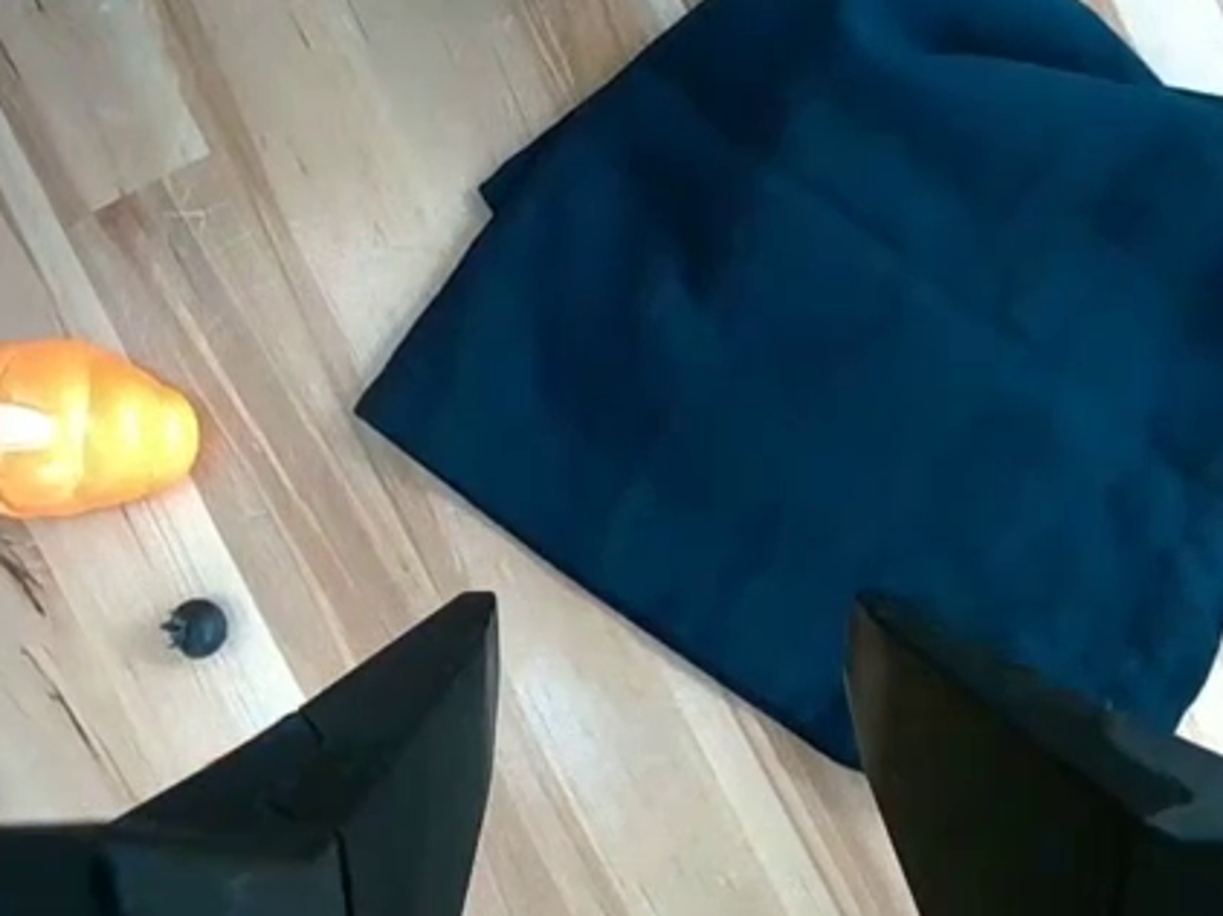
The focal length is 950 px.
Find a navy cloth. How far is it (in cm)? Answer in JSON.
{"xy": [934, 317], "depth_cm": 24.6}
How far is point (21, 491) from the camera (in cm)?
22.1
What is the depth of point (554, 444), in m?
0.250
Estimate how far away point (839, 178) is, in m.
0.233
